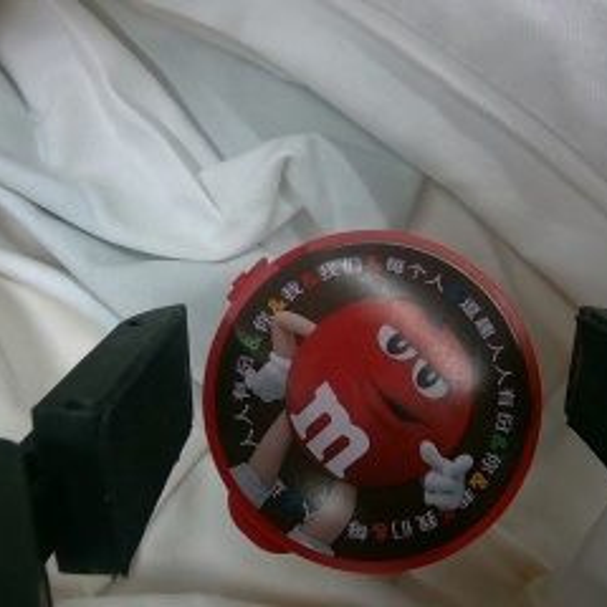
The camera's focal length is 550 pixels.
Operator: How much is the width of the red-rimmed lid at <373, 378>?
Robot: 0.060 m
